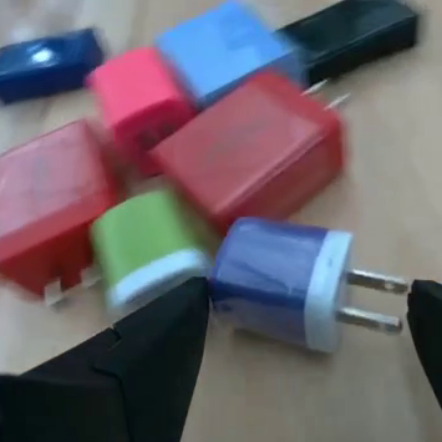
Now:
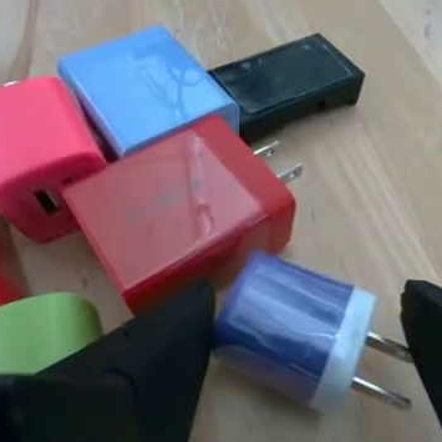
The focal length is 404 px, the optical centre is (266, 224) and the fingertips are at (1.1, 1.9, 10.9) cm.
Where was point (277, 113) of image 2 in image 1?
[340, 57]
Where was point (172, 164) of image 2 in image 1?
[241, 106]
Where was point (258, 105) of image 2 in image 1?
[320, 52]
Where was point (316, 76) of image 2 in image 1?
[375, 20]
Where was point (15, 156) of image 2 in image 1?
[124, 104]
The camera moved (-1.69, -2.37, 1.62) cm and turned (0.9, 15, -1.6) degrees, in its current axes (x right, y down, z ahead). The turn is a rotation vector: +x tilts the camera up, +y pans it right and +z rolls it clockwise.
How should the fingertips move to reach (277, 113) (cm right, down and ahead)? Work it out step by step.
Match in image 1: (340, 57)
Lens distortion: small
Corrected for the turn = (340, 57) rotated by (-0.9, -15, 1.6) degrees = (238, 67)
Disparity in y = 67 - 113 = -46 px
Pixels from centre = 67 - 224 = -157 px
Depth = (focal length * move down - pixels from centre * move ahead) / disparity = (404 * (-2.37) - (-157) * 1.62) / (-46) = (-957.48 - (-254.34)) / (-46) = -703.14 / (-46) = 15.3 cm
Right of the camera = (x - centre x) * depth / focal length = (277 - 266) * 15.3 / 404 = 0.4 cm
Down from the camera = (y - centre y) * depth / focal length = (113 - 224) * 15.3 / 404 = -4.2 cm
From the fingertips = (right, down, depth) - fingertips = (0.4, -4.2, 15.3) - (1.1, 1.9, 10.9) = (-0.7, -6.1, 4.4) cm
Would closing now pinch that exact spot? no
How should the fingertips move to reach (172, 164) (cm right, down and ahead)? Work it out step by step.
Match in image 1: (241, 106)
Lens distortion: small
Corrected for the turn = (241, 106) rotated by (-0.9, -15, 1.6) degrees = (134, 105)
Disparity in y = 105 - 164 = -59 px
Pixels from centre = 105 - 224 = -119 px
Depth = (focal length * move down - pixels from centre * move ahead) / disparity = (404 * (-2.37) - (-119) * 1.62) / (-59) = (-957.48 - (-192.78)) / (-59) = -764.7 / (-59) = 13.0 cm
Right of the camera = (x - centre x) * depth / focal length = (172 - 266) * 13.0 / 404 = -3.0 cm
Down from the camera = (y - centre y) * depth / focal length = (164 - 224) * 13.0 / 404 = -1.9 cm
From the fingertips = (right, down, depth) - fingertips = (-3.0, -1.9, 13.0) - (1.1, 1.9, 10.9) = (-4.1, -3.8, 2.1) cm
Would closing now pinch that exact spot? no
